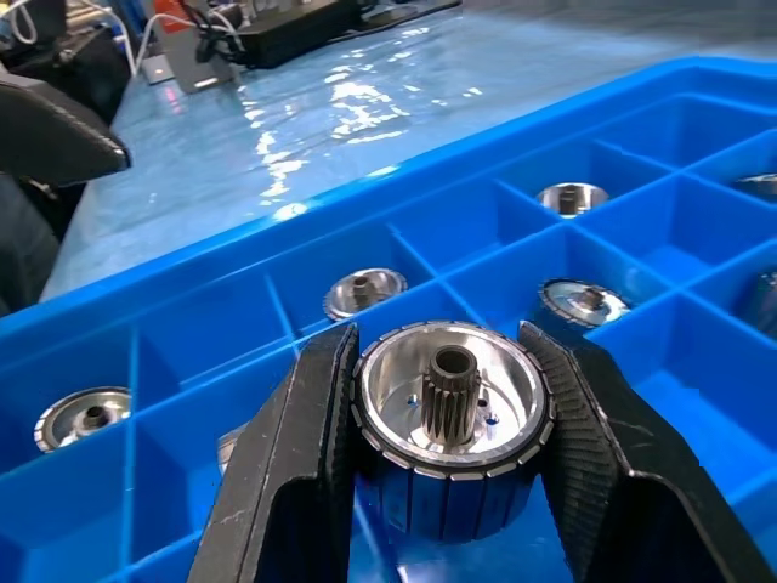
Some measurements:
From the image, the width of the shiny ribbed metal roller at [449, 413] is estimated at 3.0 centimetres.
In camera coordinates, the shiny ribbed metal roller at [449, 413] has a depth of 7.4 centimetres.
